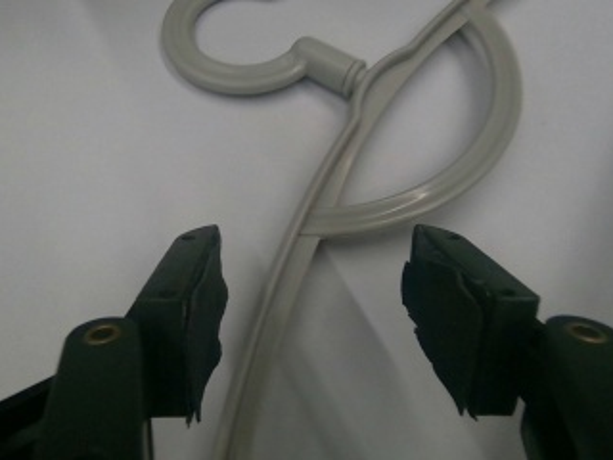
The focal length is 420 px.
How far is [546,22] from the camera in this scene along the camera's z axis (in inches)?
7.48

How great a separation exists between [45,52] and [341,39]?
119 mm

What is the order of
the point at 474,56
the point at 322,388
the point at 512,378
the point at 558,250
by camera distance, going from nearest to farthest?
the point at 512,378 → the point at 322,388 → the point at 558,250 → the point at 474,56

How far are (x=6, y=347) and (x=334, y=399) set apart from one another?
9.5 cm

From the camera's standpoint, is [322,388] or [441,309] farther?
[322,388]

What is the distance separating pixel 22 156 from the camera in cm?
13.8

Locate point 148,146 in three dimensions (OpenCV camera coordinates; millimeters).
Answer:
(-56, -30, 144)

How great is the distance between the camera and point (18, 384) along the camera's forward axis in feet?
0.363

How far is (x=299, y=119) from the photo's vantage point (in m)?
0.156

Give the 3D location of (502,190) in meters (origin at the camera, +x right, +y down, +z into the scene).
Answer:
(0.069, -0.014, 0.152)

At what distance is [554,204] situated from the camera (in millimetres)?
152

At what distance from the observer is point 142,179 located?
13.9 centimetres

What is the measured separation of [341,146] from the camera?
0.147 m

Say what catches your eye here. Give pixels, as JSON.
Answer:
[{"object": "grey hanger", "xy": [324, 181]}]

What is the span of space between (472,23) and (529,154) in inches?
2.40

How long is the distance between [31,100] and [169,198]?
68 millimetres

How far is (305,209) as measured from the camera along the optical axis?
0.135 meters

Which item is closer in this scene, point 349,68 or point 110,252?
point 110,252
